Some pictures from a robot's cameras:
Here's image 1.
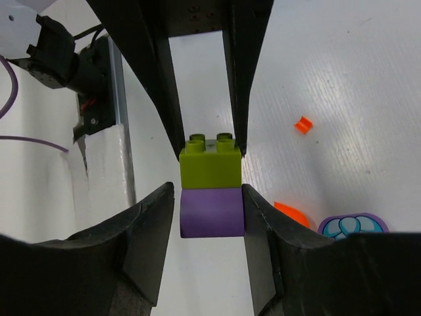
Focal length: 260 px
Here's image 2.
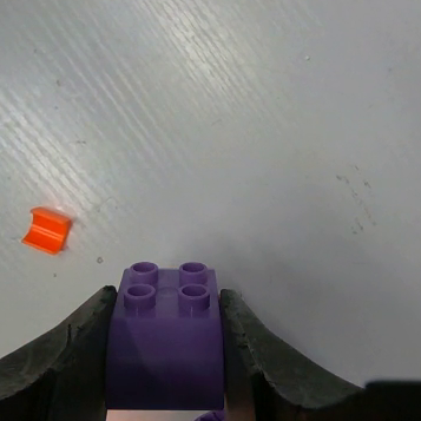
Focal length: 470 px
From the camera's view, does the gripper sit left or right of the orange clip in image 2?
right
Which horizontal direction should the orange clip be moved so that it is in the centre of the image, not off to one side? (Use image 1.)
left
